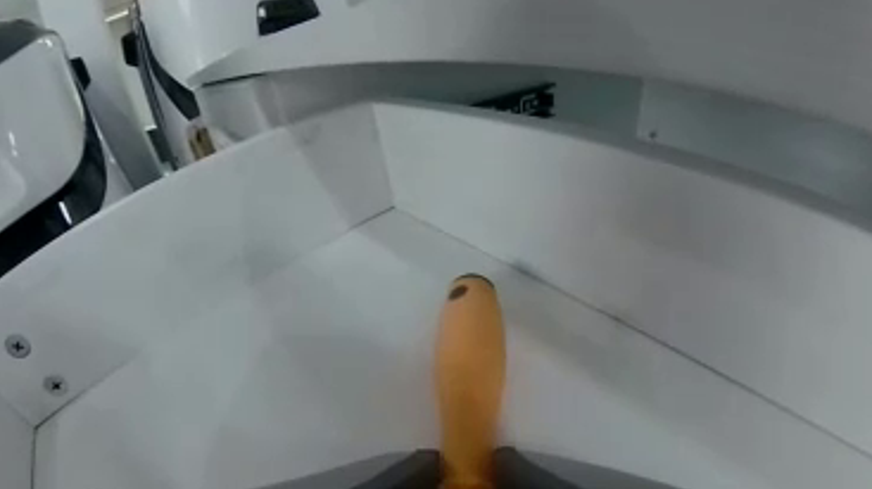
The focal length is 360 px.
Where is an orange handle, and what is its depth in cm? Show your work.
Pixel: (469, 345)
Endpoints: (438, 391), (502, 391)
Size in pixels = 502 - 438 = 64 px
Physical size ≈ 2.3 cm
Distance from the camera = focal length * physical size / size in pixels = 360 * 2.3 / 64 = 12.9 cm
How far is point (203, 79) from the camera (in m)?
0.283
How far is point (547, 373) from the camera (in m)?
0.141
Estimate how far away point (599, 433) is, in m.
0.119
